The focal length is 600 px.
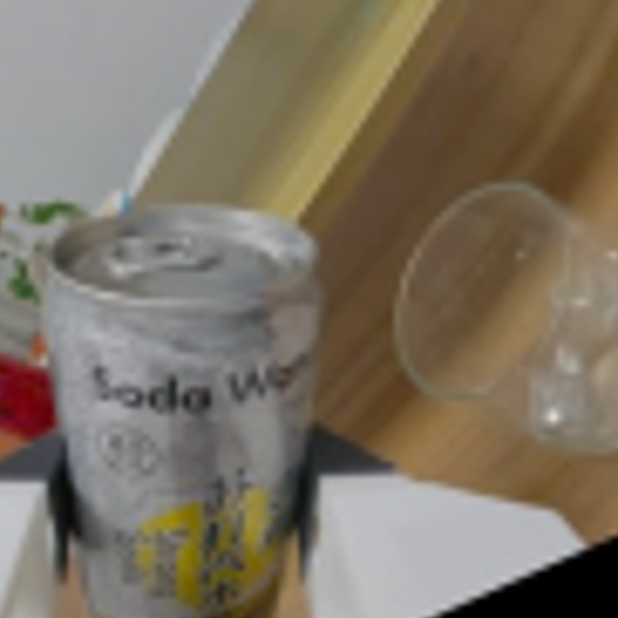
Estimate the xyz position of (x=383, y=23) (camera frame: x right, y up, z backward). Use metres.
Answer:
(0.030, 0.099, -0.195)

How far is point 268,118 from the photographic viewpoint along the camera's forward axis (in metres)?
0.25

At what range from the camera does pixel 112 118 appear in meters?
1.88

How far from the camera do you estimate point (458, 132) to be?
0.39m

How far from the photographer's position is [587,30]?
1.003 ft

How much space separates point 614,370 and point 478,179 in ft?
0.74

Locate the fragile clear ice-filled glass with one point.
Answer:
(539, 315)

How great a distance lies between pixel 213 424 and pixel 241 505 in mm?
22

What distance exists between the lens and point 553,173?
0.31 metres

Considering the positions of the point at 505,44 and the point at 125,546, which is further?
the point at 505,44

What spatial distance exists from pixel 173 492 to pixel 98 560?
1.25 inches

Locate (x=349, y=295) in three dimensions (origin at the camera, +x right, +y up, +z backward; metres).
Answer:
(0.029, 0.009, -0.429)

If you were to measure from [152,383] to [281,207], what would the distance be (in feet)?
0.43

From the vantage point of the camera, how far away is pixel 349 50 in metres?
0.21

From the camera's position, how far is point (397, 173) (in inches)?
16.93

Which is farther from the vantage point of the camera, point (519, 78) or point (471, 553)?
point (519, 78)

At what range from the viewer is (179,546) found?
108mm

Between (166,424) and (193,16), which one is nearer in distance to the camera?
(166,424)
